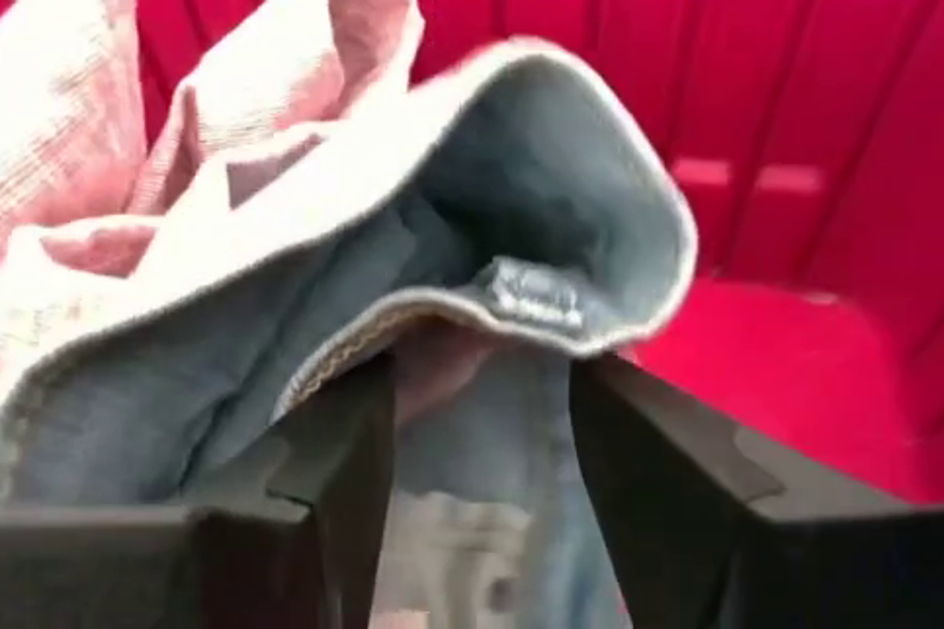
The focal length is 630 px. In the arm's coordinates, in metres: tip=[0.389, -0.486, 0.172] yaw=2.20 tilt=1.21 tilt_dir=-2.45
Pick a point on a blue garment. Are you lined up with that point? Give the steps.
Blue garment: pixel (550, 180)
Going straight down, the gripper lands at: (472, 384)
Error right in the picture ≈ 0.016 m
Error up in the picture ≈ 0.014 m
Picture right, in the arm's axes = (cos(yaw), sin(yaw)) = (cos(2.20), sin(2.20)) = (-0.589, 0.808)
Picture up, in the arm's axes = (-sin(yaw), cos(yaw)) = (-0.808, -0.589)
Move = error right * picture right + error up * picture up = 0.016 * (-0.589, 0.808) + 0.014 * (-0.808, -0.589) = (-0.021, 0.005) m
Goal = tip + move = (0.389, -0.486) + (-0.021, 0.005) = (0.368, -0.481) m
Length of the move = sqrt((-0.021)^2 + 0.005^2) = 0.022 m
Lined up (within 0.02 m)? 0.022 >= 0.02, so no
